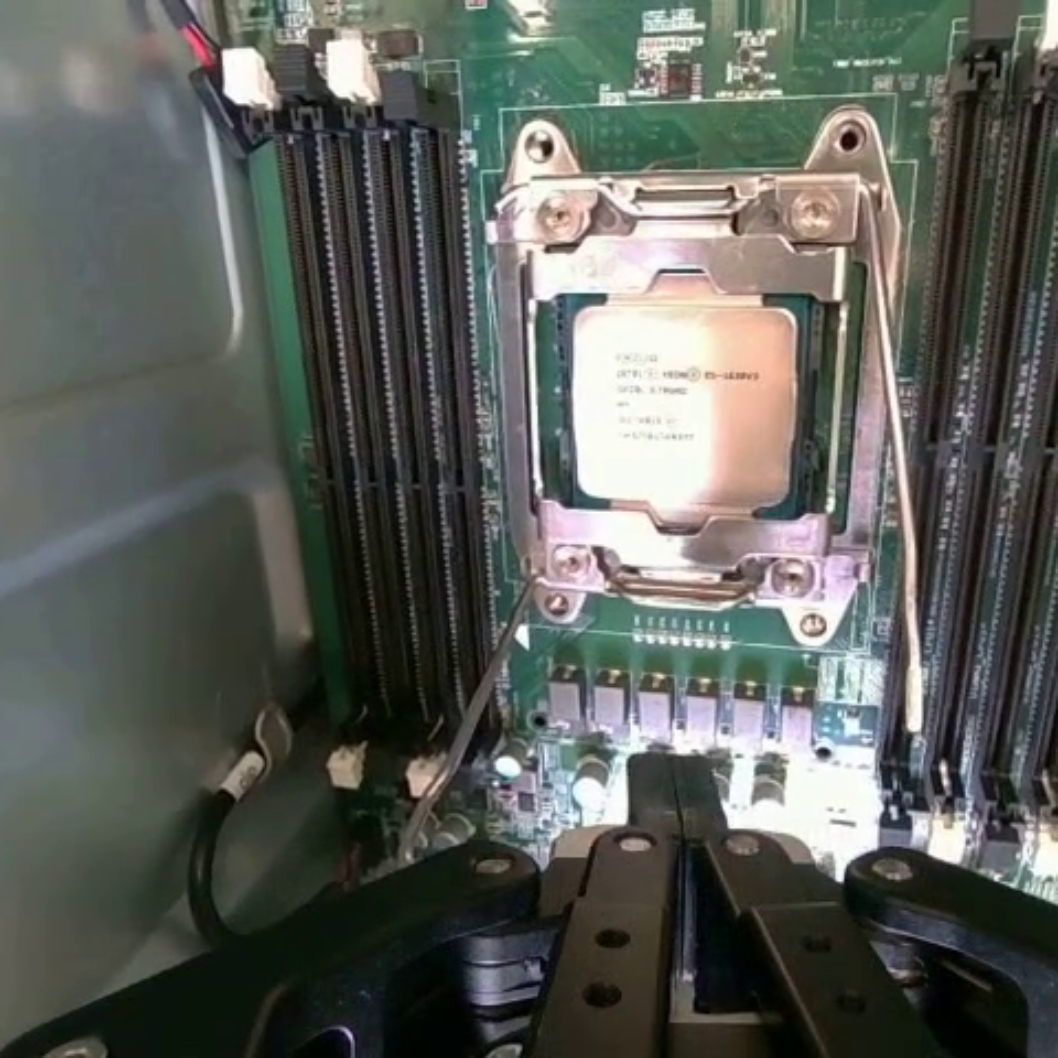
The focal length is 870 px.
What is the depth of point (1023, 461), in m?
0.162
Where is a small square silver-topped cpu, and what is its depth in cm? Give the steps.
Pixel: (684, 391)
Endpoints: (574, 405), (796, 405)
Apparent size = 796 - 574 = 222 px
True size ≈ 4.3 cm
Depth = focal length * true size / apparent size = 870 * 4.3 / 222 = 16.9 cm
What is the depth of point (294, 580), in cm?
21.2
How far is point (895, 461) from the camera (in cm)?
16.7
